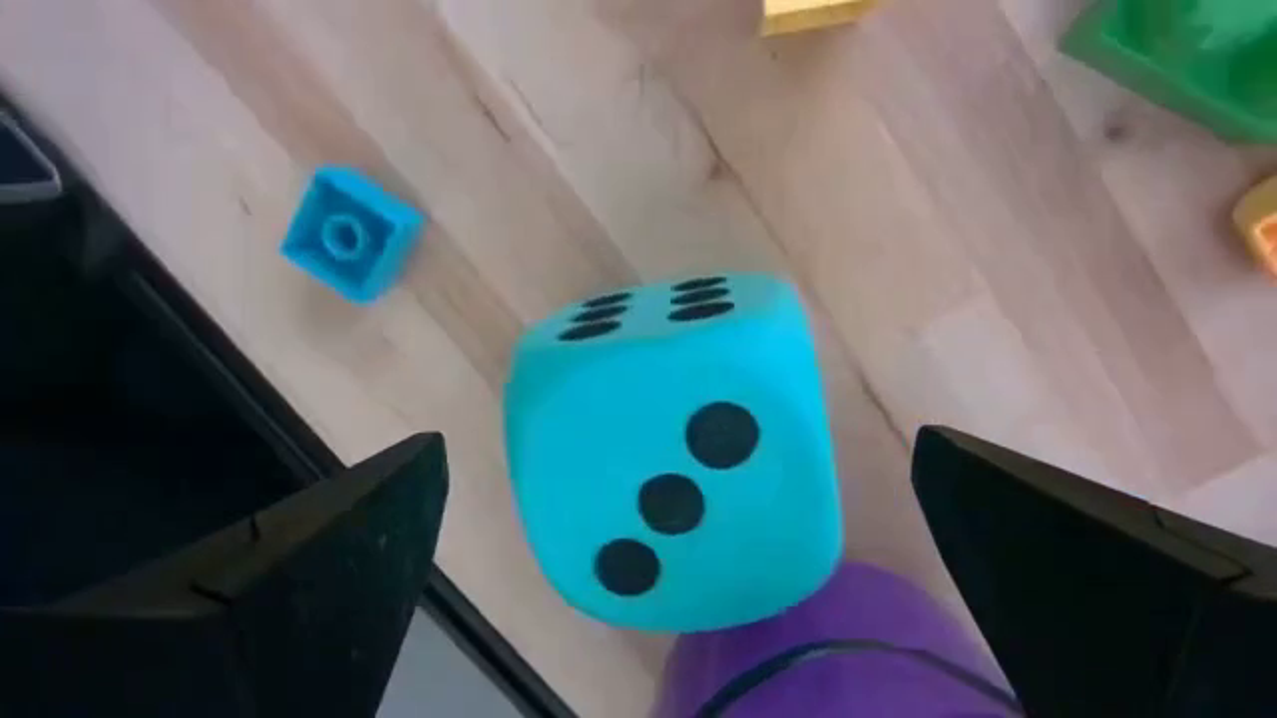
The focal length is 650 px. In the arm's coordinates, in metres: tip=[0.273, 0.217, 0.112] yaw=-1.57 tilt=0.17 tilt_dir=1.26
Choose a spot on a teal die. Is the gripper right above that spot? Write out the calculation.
Teal die: pixel (669, 401)
Spot straight below the gripper: (709, 385)
Gap right in the image ≈ -0.009 m
Gap up in the image ≈ -0.004 m
Image right, in the arm's axes = (cos(yaw), sin(yaw)) = (cos(-1.57), sin(-1.57)) = (0.001, -1.000)
Image up, in the arm's axes = (-sin(yaw), cos(yaw)) = (1.000, 0.001)
Move = gap right · image right + gap up · image up = -0.009 · (0.001, -1.000) + (-0.004) · (1.000, 0.001) = (-0.004, 0.009) m
Goal = tip + move = (0.273, 0.217) + (-0.004, 0.009) = (0.269, 0.226) m
Distance to move = √((-0.004)² + 0.009²) = 0.010 m
Lined up (within 0.02 m)? 0.010 < 0.02, so yes
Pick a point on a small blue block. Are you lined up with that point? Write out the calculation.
Small blue block: pixel (348, 230)
Spot straight below the gripper: (709, 385)
Gap right in the image ≈ -0.121 m
Gap up in the image ≈ 0.026 m
Image right, in the arm's axes = (cos(yaw), sin(yaw)) = (cos(-1.57), sin(-1.57)) = (0.001, -1.000)
Image up, in the arm's axes = (-sin(yaw), cos(yaw)) = (1.000, 0.001)
Move = gap right · image right + gap up · image up = -0.121 · (0.001, -1.000) + 0.026 · (1.000, 0.001) = (0.026, 0.121) m
Goal = tip + move = (0.273, 0.217) + (0.026, 0.121) = (0.299, 0.338) m
Distance to move = √(0.026² + 0.121²) = 0.124 m
Lined up (within 0.02 m)? 0.124 ≥ 0.02, so no
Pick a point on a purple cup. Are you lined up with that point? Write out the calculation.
Purple cup: pixel (799, 649)
Spot straight below the gripper: (709, 385)
Gap right in the image ≈ 0.025 m
Gap up in the image ≈ -0.066 m
Image right, in the arm's axes = (cos(yaw), sin(yaw)) = (cos(-1.57), sin(-1.57)) = (0.001, -1.000)
Image up, in the arm's axes = (-sin(yaw), cos(yaw)) = (1.000, 0.001)
Move = gap right · image right + gap up · image up = 0.025 · (0.001, -1.000) + (-0.066) · (1.000, 0.001) = (-0.066, -0.025) m
Goal = tip + move = (0.273, 0.217) + (-0.066, -0.025) = (0.207, 0.192) m
Distance to move = √((-0.066)² + (-0.025)²) = 0.071 m
Lined up (within 0.02 m)? 0.071 ≥ 0.02, so no
